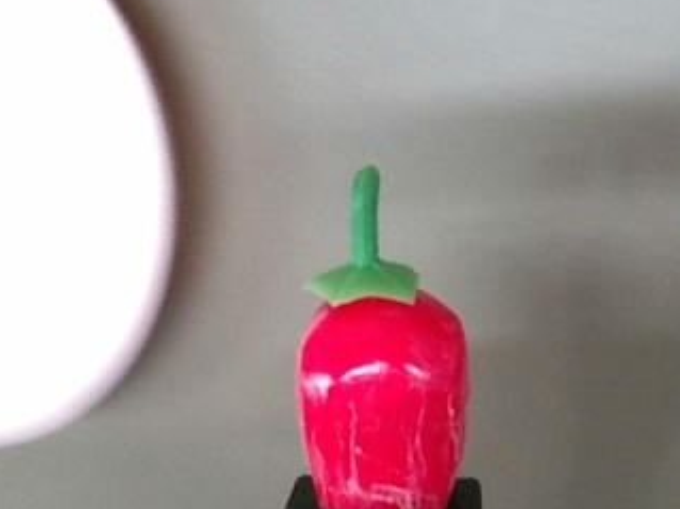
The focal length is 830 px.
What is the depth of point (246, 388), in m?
0.286
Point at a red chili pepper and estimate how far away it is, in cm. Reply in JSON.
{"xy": [384, 354], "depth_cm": 13.1}
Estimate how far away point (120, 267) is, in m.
0.268
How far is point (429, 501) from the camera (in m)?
0.133
